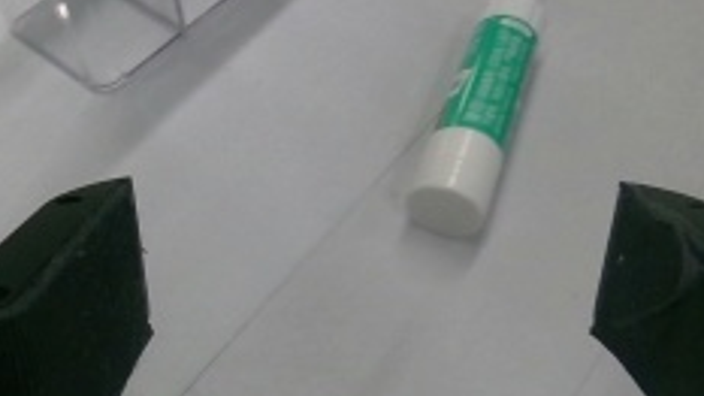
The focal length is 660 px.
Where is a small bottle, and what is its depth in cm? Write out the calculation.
Position in the image: (460, 167)
Edge pixels: (449, 101), (512, 124)
Apparent size = √((512 − 449)² + (124 − 101)²) = 67 px
Real size ≈ 2.2 cm
Depth = focal length × real size ÷ apparent size = 660 × 2.2 ÷ 67 = 21.7 cm
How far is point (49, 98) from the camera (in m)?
0.24
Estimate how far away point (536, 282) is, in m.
0.21
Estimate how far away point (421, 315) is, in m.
0.21
